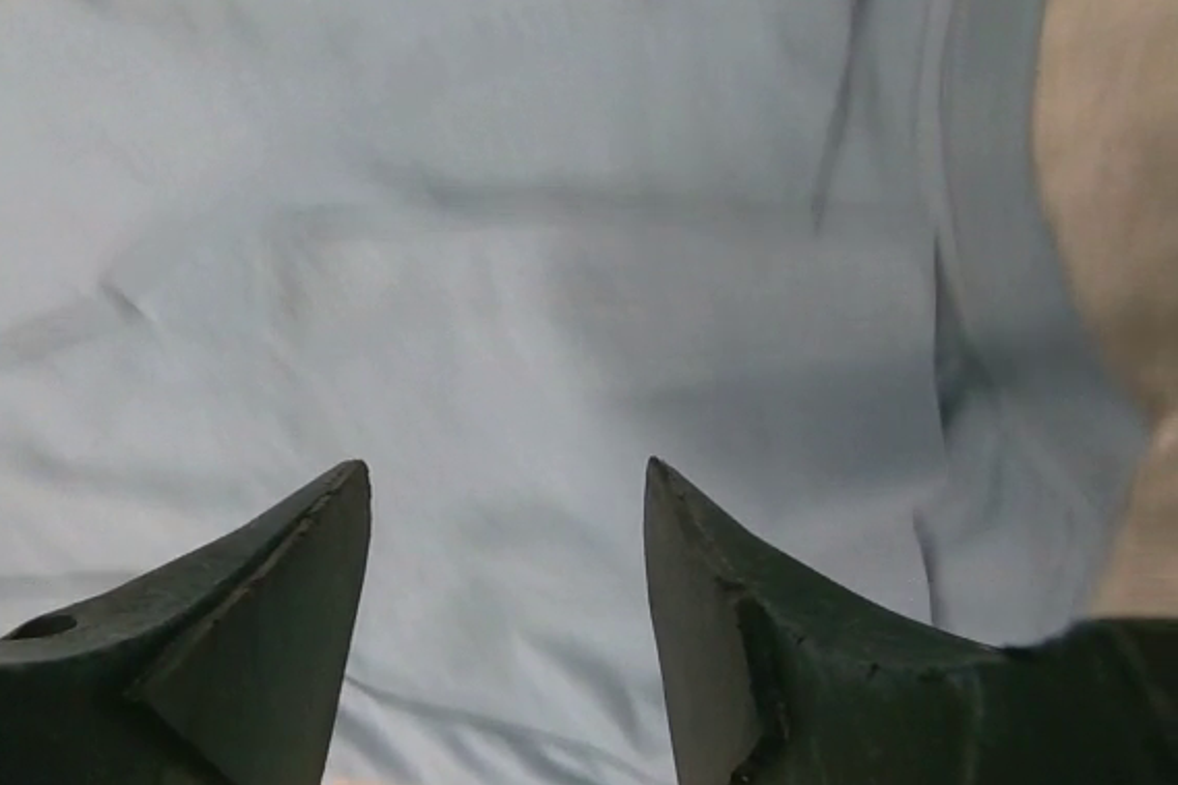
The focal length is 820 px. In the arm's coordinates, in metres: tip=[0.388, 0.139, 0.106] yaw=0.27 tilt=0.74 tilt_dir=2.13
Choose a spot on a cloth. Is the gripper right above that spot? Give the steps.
Cloth: pixel (495, 195)
Where the gripper would land: (600, 391)
Error right in the picture ~ -0.031 m
Error up in the picture ~ 0.057 m
Picture right, in the arm's axes = (cos(yaw), sin(yaw)) = (cos(0.27), sin(0.27)) = (0.964, 0.267)
Picture up, in the arm's axes = (-sin(yaw), cos(yaw)) = (-0.267, 0.964)
Move = error right * picture right + error up * picture up = -0.031 * (0.964, 0.267) + 0.057 * (-0.267, 0.964) = (-0.045, 0.047) m
Target = tip + move = (0.388, 0.139) + (-0.045, 0.047) = (0.343, 0.186) m
Length of the move = sqrt((-0.045)**2 + 0.047**2) = 0.065 m
Lined up (within 0.02 m)? 0.065 >= 0.02, so no
